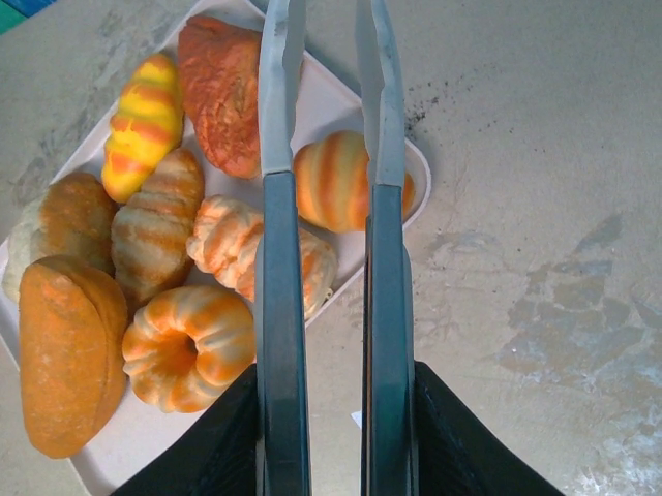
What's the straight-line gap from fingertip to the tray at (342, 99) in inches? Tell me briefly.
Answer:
Distance from the fingertips to the tray at (342, 99): 10.2 inches.
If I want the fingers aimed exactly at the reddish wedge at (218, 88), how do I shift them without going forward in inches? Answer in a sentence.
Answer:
To face the reddish wedge at (218, 88) head-on, the hand should translate 3.4 inches left and 1.5 inches up.
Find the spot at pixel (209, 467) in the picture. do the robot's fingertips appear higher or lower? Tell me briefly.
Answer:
The robot's fingertips are higher in the picture.
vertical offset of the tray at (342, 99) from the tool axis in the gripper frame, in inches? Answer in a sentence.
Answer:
The TCP, moving up or down in the gripper frame to center on the tray at (342, 99), needs to go 1.1 inches up.
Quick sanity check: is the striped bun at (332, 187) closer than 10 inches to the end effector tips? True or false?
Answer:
true
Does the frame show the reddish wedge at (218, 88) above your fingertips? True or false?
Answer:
True.
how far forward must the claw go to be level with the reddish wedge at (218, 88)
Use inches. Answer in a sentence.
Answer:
The approach-axis offset between the TCP and the reddish wedge at (218, 88) is 9.5 inches.
